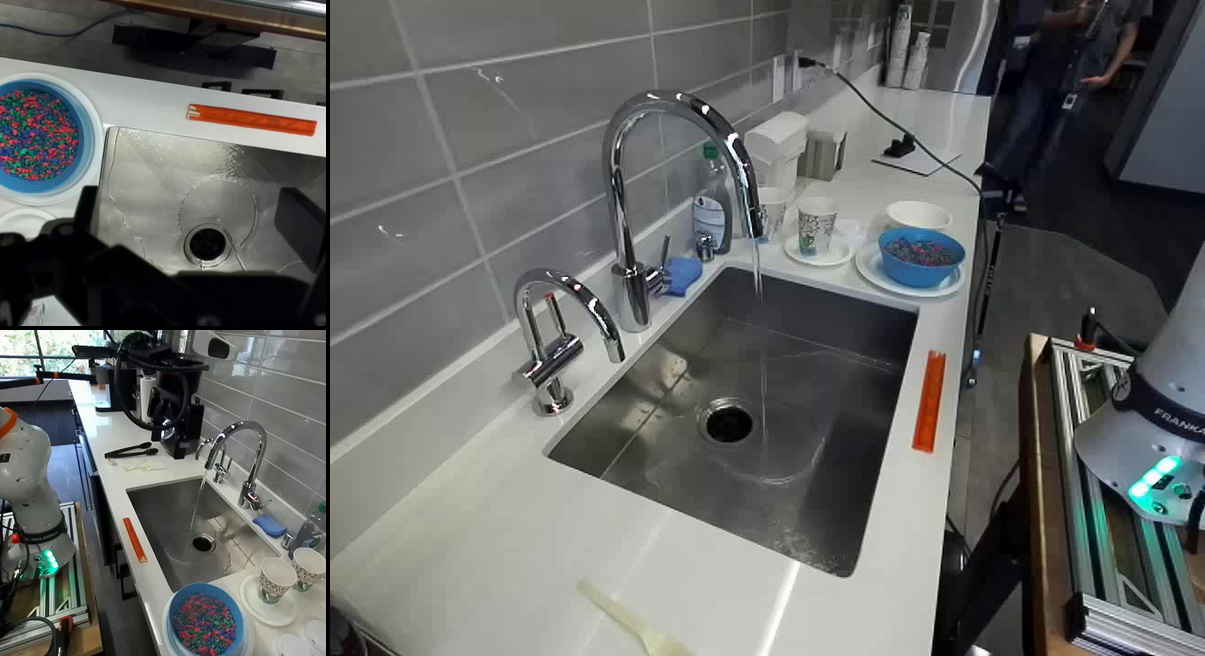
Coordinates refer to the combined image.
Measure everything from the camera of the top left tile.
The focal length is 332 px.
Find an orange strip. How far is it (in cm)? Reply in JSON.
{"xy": [253, 120], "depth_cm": 57.7}
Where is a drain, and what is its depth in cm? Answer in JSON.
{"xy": [207, 245], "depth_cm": 81.0}
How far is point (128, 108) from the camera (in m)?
0.58
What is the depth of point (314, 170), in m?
0.76
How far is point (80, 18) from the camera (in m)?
1.36
